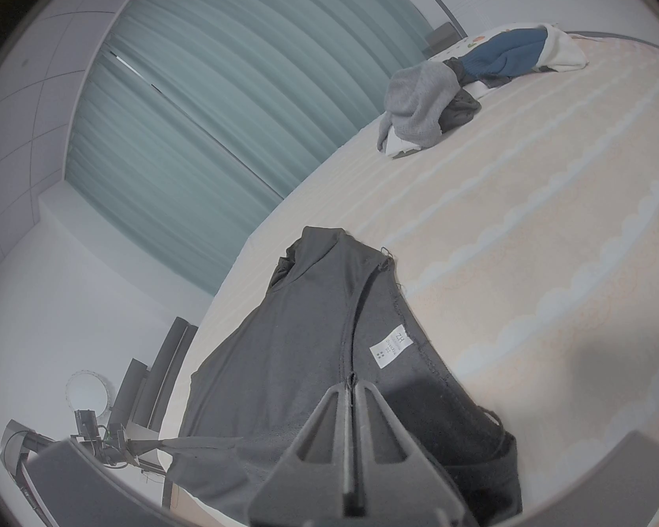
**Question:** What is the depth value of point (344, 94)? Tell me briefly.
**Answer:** Maybe 117.8 centimeters.

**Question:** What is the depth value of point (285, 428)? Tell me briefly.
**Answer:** Maybe 14.7 centimeters.

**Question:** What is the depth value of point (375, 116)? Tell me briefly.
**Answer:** Maybe 124.9 centimeters.

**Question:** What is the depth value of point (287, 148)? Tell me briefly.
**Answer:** Maybe 140.7 centimeters.

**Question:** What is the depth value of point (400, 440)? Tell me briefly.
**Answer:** Maybe 4.7 centimeters.

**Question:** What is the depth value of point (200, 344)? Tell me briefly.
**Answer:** Maybe 68.4 centimeters.

